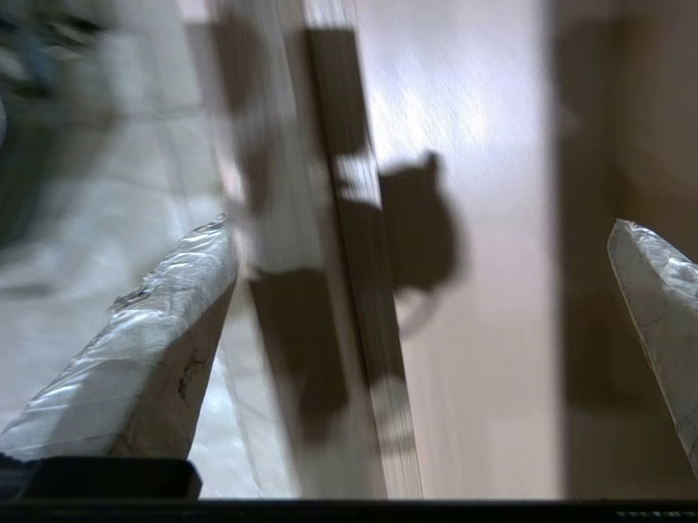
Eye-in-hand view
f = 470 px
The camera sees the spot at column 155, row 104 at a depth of 54 cm.
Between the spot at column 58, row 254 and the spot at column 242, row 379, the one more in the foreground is the spot at column 58, row 254.
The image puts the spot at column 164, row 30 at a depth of 52 cm.
